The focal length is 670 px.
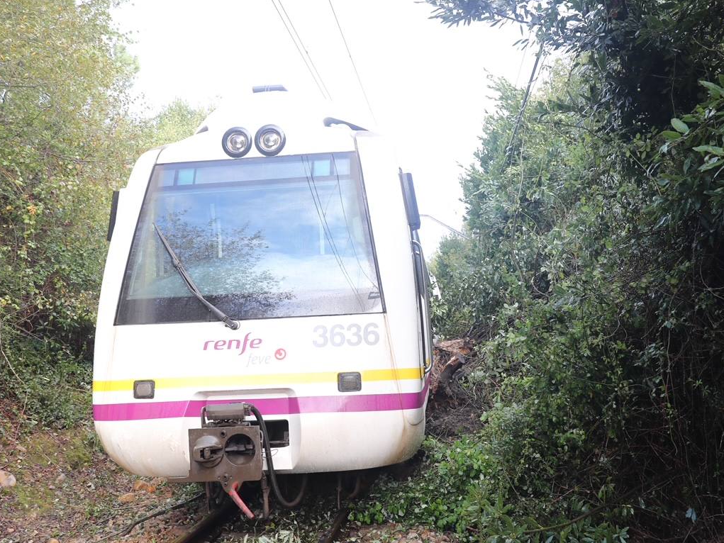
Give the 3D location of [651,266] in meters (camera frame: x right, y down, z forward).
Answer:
(1.70, -0.03, 3.82)

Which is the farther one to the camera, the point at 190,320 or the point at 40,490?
the point at 40,490

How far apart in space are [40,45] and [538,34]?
6.90m

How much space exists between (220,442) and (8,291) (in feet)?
17.5

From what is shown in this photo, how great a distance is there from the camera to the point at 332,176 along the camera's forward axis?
5.11 meters

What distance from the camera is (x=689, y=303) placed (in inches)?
138

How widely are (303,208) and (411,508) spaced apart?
254 cm

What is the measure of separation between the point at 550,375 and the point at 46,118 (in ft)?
26.2

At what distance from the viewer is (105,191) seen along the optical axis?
10.8 meters

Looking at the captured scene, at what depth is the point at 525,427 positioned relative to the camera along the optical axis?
473 cm

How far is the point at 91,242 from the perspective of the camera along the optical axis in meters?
10.6

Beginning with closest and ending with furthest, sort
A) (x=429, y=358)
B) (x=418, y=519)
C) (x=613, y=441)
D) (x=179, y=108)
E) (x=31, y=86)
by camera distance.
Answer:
(x=613, y=441) → (x=418, y=519) → (x=429, y=358) → (x=31, y=86) → (x=179, y=108)

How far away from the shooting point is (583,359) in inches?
166

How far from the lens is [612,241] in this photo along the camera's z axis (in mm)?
4081

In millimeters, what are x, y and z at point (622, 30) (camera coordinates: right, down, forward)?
(1377, -1274, 3439)

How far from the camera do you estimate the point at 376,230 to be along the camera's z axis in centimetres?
492

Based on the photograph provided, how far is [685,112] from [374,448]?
2.90 metres

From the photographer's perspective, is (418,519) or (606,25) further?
(418,519)

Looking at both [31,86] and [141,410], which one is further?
[31,86]

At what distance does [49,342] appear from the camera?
10.2m

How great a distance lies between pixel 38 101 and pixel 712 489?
357 inches

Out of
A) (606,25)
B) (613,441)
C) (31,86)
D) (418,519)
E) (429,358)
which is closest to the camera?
(606,25)

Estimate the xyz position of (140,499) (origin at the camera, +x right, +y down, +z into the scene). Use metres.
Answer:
(-2.30, 2.38, 7.12)
